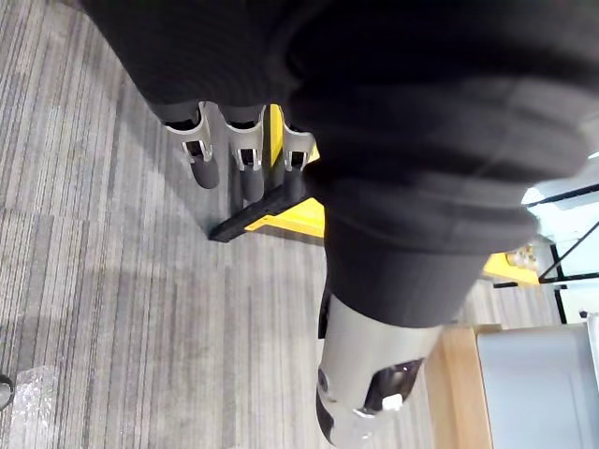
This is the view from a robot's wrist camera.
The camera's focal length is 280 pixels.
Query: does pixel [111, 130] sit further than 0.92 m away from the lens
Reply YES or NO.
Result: NO
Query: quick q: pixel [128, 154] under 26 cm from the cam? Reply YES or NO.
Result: NO
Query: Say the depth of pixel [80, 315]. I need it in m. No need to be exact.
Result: around 0.50 m
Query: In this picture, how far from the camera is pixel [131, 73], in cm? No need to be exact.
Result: around 7 cm
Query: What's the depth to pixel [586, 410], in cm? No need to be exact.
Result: around 79 cm
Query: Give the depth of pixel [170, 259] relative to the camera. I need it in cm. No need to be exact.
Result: around 61 cm
